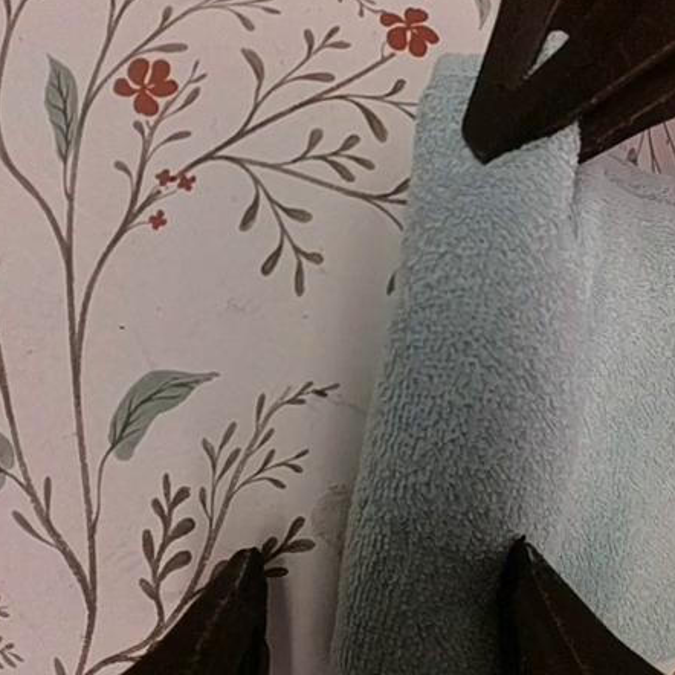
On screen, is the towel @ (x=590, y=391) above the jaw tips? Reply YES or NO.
YES
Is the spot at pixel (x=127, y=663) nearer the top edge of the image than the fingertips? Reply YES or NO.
NO
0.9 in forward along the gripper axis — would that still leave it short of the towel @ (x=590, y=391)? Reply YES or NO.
YES
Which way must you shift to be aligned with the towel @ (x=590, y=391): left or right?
Right
